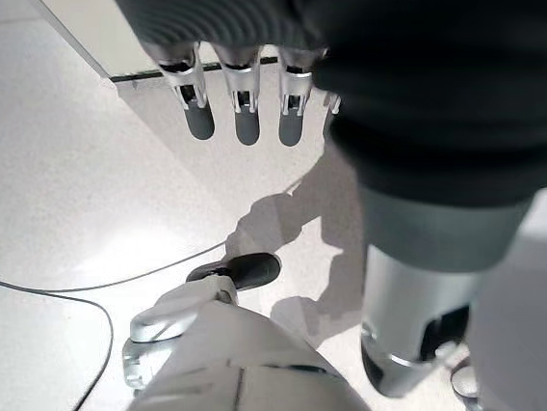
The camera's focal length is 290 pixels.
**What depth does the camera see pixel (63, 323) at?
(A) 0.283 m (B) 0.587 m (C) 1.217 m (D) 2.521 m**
B

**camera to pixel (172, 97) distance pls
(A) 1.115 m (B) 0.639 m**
B

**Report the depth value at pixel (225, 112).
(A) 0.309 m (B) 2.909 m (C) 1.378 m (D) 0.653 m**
D

